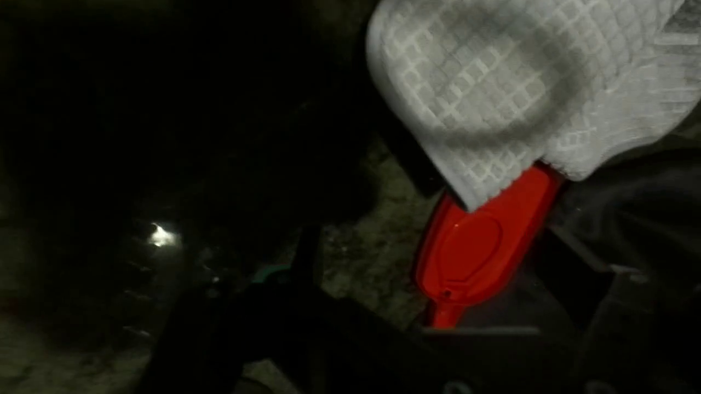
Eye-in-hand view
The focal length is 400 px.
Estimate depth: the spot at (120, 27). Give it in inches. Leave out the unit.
8.6

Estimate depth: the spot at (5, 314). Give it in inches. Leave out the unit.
10.5

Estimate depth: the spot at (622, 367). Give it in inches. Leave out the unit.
2.9

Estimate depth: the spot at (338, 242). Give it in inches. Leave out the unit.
14.0

